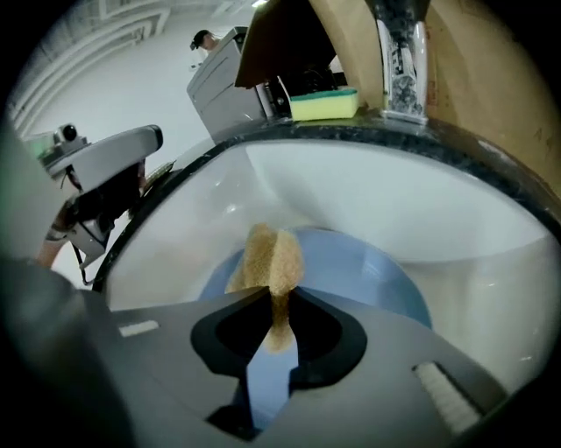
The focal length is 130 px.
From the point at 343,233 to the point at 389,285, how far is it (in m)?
0.091

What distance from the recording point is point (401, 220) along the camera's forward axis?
10.7cm

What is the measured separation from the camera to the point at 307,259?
172 mm

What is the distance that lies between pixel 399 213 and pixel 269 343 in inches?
6.84

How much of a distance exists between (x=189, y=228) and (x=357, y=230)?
232 mm

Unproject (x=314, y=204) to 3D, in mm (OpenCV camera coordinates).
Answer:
(44, -25, 181)

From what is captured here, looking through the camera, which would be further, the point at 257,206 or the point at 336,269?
the point at 257,206

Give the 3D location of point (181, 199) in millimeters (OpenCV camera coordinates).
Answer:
(-147, -33, 164)

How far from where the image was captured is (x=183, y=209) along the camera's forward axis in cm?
16.7

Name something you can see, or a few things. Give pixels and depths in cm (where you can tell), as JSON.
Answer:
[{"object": "blue plate", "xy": [368, 279], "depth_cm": 14.3}, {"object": "sink", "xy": [351, 193], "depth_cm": 13.4}, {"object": "tan sponge", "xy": [267, 258]}]

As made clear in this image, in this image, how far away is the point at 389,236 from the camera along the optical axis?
127mm

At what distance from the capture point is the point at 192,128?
1.892ft

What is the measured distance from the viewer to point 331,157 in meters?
0.123

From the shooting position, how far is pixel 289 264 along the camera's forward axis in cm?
10.0

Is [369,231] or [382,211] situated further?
[369,231]

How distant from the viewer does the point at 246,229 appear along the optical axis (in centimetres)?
20.2

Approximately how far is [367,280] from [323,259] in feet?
0.210

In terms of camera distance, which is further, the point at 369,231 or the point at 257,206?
the point at 257,206
